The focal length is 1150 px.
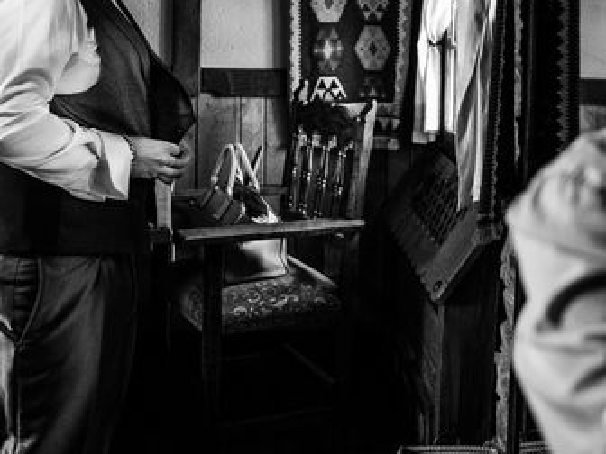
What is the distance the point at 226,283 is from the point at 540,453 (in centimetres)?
139

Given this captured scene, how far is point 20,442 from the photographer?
89.9 inches

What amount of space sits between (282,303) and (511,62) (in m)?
1.50

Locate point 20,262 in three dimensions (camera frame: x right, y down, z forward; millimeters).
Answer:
(-542, 67, 2271)

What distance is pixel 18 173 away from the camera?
7.48 feet

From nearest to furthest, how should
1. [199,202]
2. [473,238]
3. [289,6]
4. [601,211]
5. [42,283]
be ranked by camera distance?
1. [601,211]
2. [42,283]
3. [473,238]
4. [199,202]
5. [289,6]

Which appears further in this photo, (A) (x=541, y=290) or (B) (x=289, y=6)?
(B) (x=289, y=6)

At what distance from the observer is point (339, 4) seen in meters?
4.48

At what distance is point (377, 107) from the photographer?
4524 millimetres

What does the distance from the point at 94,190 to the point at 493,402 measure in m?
1.53

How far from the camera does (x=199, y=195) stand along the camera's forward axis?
4.02 metres

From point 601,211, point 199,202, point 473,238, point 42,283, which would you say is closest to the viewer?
point 601,211

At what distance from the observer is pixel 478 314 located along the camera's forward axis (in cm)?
336

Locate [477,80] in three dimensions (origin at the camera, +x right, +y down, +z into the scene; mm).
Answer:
(512, -433, 3341)

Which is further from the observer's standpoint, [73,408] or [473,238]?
[473,238]

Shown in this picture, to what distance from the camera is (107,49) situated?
7.51ft

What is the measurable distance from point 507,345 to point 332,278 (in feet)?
6.05

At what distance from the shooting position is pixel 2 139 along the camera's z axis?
85.8 inches

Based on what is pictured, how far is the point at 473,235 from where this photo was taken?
3.21 m

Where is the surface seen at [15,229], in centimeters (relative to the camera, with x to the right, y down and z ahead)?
(-55, 0, 226)

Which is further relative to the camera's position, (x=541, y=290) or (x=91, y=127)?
(x=91, y=127)

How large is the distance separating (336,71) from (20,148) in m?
2.44

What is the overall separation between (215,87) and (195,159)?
0.30 m
